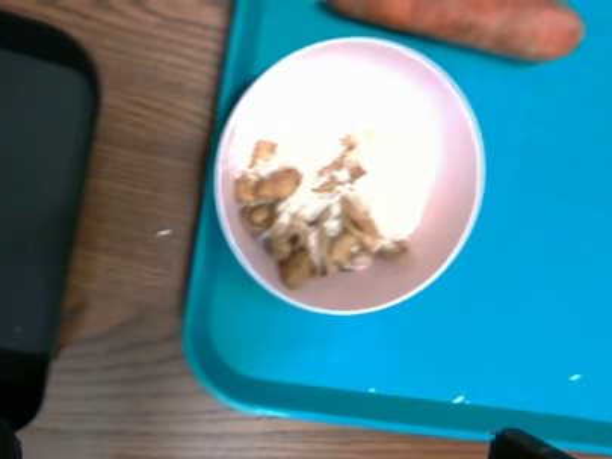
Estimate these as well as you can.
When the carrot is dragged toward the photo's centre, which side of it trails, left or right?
right
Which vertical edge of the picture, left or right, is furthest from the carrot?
left
